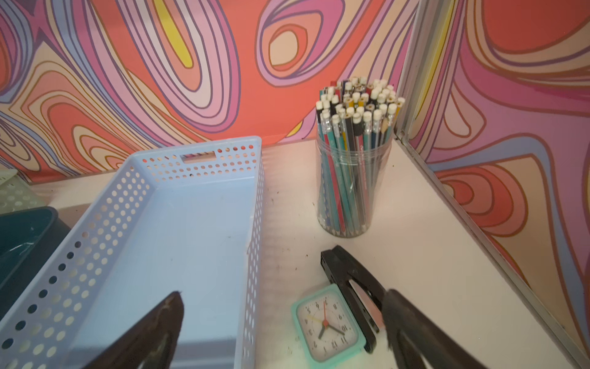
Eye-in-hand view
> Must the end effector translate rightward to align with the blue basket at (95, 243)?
No
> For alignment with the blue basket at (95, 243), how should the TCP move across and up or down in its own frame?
Aligning the claw with the blue basket at (95, 243) in the gripper frame takes 27.8 centimetres to the left and 11.9 centimetres down.
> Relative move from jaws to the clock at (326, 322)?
To bring the fingertips to the clock at (326, 322), the gripper must move 4.2 centimetres to the right, 13.1 centimetres down and 7.2 centimetres forward.
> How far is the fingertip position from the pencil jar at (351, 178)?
Straight-line range from the fingertips to the pencil jar at (351, 178): 16.8 centimetres.
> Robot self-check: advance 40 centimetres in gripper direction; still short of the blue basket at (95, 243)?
No
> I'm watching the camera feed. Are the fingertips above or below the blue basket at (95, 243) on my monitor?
The fingertips appear below the blue basket at (95, 243) in the shot.
